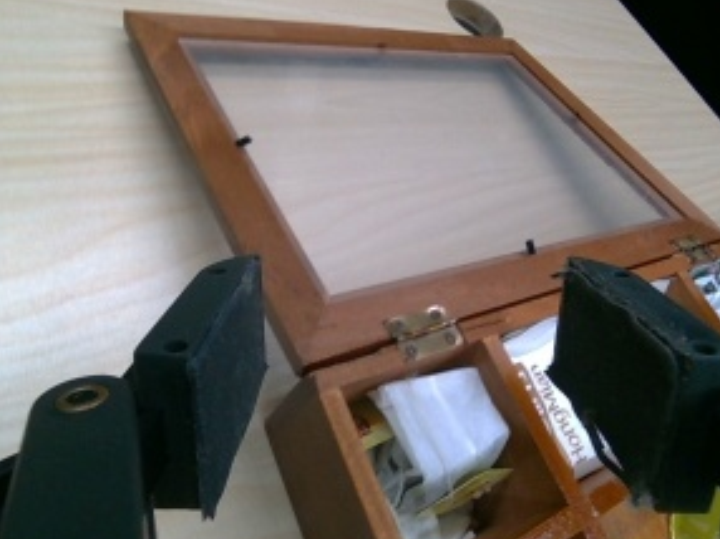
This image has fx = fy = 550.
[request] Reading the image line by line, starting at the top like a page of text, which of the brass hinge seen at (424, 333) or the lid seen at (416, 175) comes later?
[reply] the brass hinge
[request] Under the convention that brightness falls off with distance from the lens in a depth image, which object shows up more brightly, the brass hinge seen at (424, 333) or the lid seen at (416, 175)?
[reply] the brass hinge
